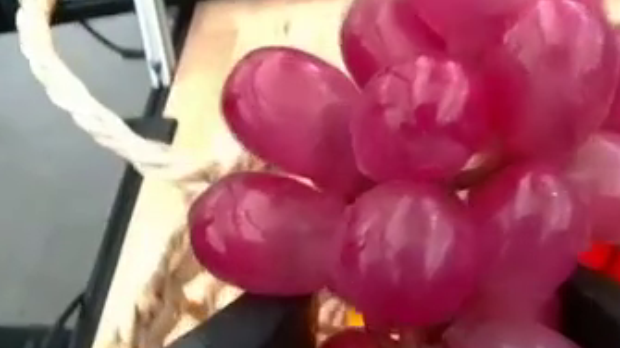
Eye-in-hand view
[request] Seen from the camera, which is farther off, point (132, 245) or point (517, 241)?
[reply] point (132, 245)
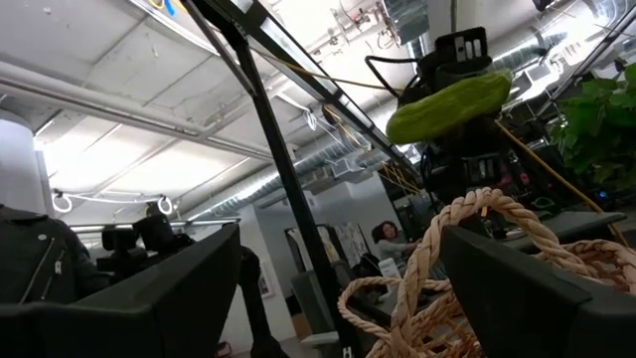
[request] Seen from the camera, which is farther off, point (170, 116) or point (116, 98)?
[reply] point (170, 116)
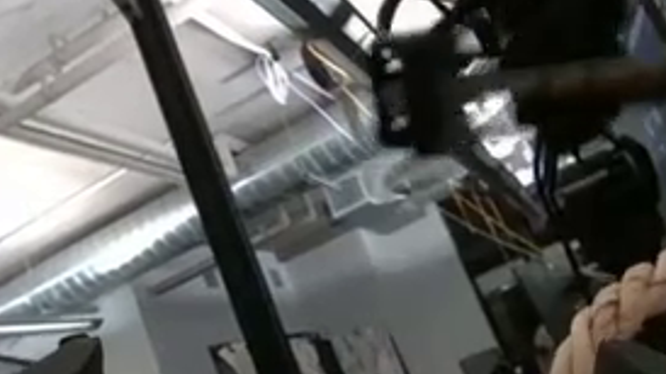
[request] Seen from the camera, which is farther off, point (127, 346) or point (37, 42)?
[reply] point (127, 346)
